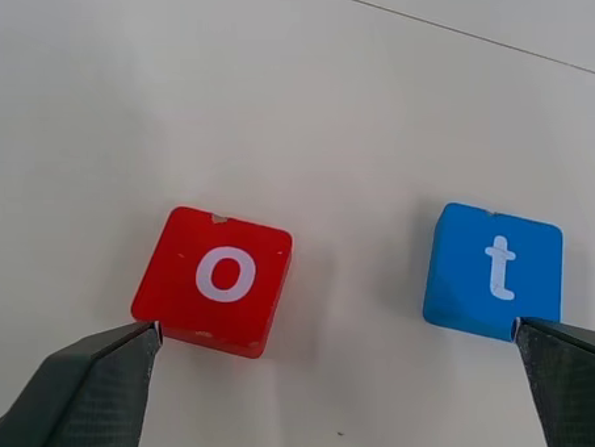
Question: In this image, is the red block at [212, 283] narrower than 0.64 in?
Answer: No.

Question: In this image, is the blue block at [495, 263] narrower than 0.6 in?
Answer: No.

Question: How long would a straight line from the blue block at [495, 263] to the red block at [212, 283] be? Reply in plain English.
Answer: ~2.9 in

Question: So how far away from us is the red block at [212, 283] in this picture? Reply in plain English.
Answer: Somewhere near 5.1 in.

